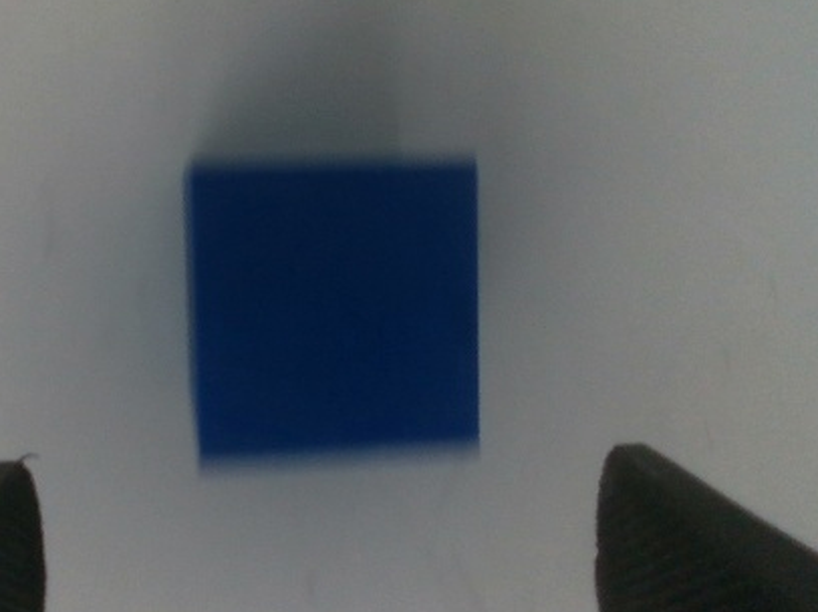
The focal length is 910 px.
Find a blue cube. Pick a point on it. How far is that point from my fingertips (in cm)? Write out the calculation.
Where the fingertips would meet: at (317, 525), depth ≈ 11.9 cm
Blue cube: at (335, 309), depth ≈ 16.0 cm
Ahead = object depth - fingertip depth = 16.0 - 11.9 = 4.1 cm
Right of the fingertips ≈ 0.4 cm
Down from the fingertips ≈ -2.7 cm
Straight-line distance = √(ahead² + right² + down²) = √(4.1² + 0.4² + (-2.7)²) = 4.9 cm
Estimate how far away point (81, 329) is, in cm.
20.0
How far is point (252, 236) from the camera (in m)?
0.159
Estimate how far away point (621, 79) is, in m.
0.213
